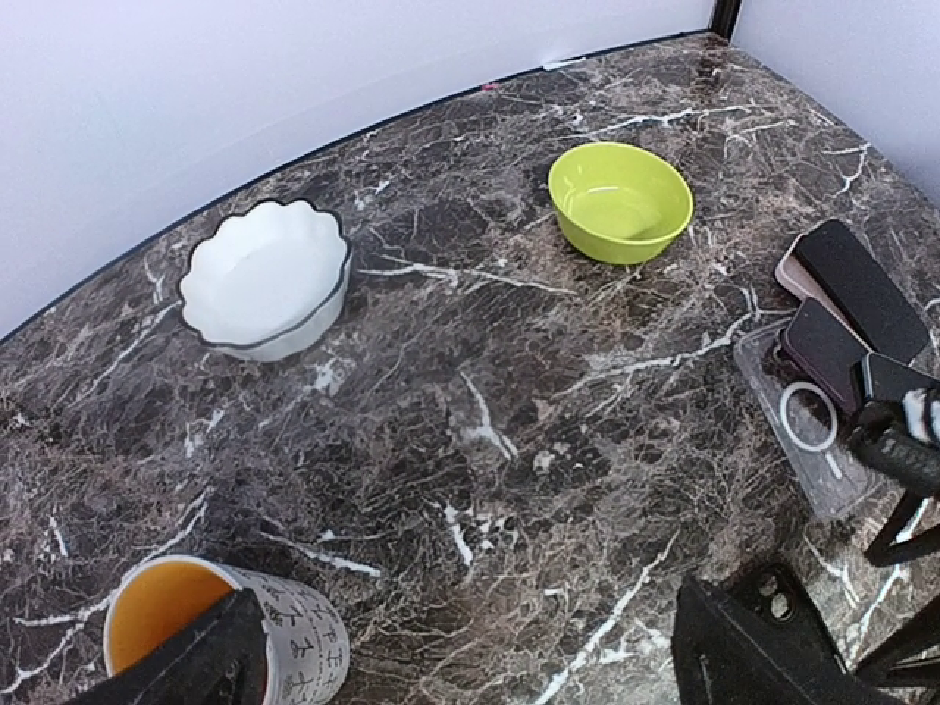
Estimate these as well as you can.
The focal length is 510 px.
> In the camera image, which side of the dark phone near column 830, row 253, left or right, is the one farther from the gripper? Format: JSON
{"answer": "right"}
> Would packing the dark phone away shrink the tally of items right of the gripper in the camera's view? Format: JSON
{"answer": "yes"}
